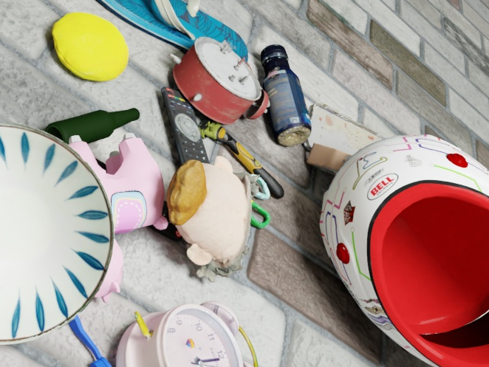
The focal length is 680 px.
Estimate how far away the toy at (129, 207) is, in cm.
65.3
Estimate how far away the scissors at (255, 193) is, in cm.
82.9
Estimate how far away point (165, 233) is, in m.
0.726
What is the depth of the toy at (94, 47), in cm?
78.5
